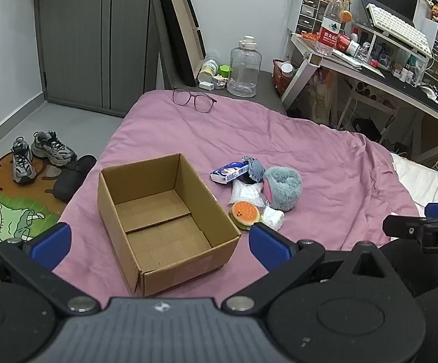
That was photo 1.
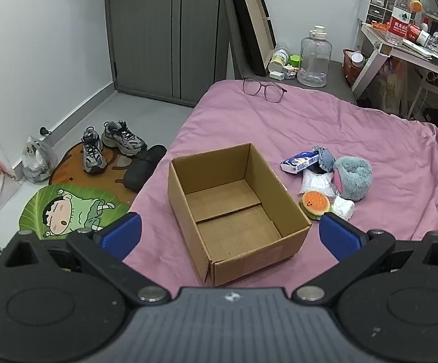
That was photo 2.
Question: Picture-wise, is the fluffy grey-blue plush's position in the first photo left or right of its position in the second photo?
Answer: left

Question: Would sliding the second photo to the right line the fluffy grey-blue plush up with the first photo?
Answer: no

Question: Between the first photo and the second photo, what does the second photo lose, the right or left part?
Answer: right

